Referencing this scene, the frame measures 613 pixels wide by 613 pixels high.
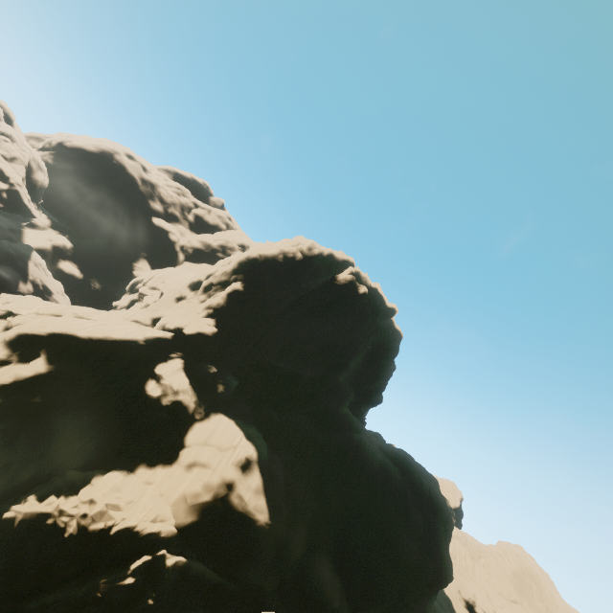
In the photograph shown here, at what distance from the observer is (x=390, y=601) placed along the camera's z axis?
30016 millimetres

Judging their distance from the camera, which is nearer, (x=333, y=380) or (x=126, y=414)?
(x=126, y=414)

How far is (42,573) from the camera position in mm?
18906

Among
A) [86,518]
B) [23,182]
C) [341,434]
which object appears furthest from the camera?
[23,182]

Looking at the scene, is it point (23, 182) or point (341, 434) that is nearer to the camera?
point (341, 434)

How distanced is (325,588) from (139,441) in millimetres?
20930

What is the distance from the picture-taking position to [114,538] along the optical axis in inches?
755

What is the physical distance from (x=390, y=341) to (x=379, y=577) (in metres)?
29.8

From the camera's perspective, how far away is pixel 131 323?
105 feet

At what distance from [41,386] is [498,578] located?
3875 inches

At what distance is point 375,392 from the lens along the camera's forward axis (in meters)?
50.5

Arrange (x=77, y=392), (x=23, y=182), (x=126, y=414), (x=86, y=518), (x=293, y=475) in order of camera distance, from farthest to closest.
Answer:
(x=23, y=182) > (x=293, y=475) > (x=126, y=414) > (x=77, y=392) > (x=86, y=518)

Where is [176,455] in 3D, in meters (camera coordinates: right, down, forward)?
(-10.54, 12.10, 24.89)

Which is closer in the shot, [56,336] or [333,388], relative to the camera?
[56,336]

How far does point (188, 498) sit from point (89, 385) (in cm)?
1179

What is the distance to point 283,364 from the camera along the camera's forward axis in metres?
40.4

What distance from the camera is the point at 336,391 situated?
4075cm

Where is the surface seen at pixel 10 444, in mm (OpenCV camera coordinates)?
(-20039, 9356, 20719)

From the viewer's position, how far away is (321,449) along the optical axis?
36.8 metres

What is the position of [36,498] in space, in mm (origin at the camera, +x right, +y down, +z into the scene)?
(-17099, 12179, 19438)

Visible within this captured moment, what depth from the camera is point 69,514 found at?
19.2m

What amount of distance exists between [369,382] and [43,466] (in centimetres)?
3990

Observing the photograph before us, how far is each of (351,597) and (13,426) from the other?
105ft
